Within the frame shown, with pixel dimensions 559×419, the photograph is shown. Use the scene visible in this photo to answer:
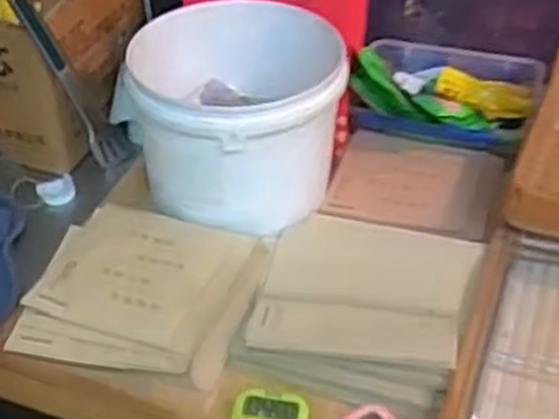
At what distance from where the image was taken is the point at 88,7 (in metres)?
1.080

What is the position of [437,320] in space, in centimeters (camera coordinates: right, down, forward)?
(14.2, 10.0, 83.2)

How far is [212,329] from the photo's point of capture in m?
0.829

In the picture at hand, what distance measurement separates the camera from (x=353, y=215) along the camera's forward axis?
0.982 meters

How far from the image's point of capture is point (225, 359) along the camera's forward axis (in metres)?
0.828

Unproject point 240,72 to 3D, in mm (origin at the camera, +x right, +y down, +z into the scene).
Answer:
(-44, -156, 1039)

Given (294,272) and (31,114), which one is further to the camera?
(31,114)

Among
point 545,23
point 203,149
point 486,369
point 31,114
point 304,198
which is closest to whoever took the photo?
point 486,369

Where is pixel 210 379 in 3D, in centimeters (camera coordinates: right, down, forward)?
(-6.2, 15.2, 81.1)

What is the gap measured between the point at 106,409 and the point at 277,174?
0.278m

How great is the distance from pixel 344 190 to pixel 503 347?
0.286 m

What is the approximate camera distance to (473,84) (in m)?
1.041

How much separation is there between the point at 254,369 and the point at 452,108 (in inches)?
15.15

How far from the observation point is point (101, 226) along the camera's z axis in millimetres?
925

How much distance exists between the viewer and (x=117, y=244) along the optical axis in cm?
90.4

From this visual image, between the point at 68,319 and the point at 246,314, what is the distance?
16.4cm

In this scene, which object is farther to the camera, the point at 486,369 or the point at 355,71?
the point at 355,71

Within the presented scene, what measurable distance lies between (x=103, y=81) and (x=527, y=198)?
1.760 feet

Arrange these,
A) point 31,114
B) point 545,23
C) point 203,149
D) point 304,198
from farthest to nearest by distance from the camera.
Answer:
point 545,23 → point 31,114 → point 304,198 → point 203,149

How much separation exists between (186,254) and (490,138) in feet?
1.268

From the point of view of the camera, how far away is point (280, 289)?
34.63 inches

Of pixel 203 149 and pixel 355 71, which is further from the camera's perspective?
pixel 355 71

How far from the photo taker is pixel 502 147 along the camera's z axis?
1.063m
